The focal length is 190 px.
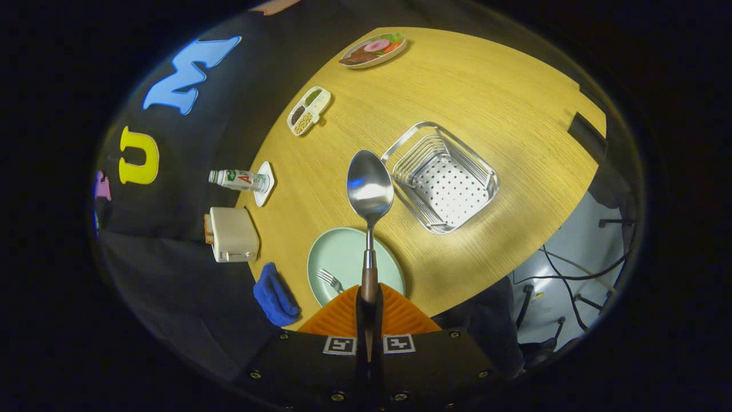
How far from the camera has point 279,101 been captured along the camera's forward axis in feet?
1.700

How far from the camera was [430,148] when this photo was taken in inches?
9.08

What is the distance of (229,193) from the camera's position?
0.688 metres

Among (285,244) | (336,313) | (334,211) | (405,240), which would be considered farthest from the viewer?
(285,244)

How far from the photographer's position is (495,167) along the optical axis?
0.679ft

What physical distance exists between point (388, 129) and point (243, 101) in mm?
561

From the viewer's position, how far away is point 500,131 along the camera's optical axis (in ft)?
0.661

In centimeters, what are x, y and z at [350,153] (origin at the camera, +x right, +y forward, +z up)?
(-4.0, 35.1, 13.7)

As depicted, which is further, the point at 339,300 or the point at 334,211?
the point at 334,211

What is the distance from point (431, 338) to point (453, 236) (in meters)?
0.188

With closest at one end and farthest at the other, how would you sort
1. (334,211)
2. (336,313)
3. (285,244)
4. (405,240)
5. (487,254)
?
(336,313) → (487,254) → (405,240) → (334,211) → (285,244)

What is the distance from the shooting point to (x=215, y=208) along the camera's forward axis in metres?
0.482

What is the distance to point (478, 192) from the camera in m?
0.210

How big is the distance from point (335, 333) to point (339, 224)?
0.272m

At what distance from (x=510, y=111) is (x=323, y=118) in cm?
43.3

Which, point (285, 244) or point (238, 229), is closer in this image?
point (285, 244)

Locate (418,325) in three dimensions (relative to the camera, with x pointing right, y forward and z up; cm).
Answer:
(2.6, 8.2, -7.0)

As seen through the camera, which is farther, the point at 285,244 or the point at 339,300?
the point at 285,244

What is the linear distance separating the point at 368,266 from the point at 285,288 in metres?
0.416

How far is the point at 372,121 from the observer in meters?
0.335

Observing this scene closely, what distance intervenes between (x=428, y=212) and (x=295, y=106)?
0.595m

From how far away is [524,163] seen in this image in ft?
0.594

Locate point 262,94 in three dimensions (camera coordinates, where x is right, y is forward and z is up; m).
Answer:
(-0.386, 0.449, 0.485)
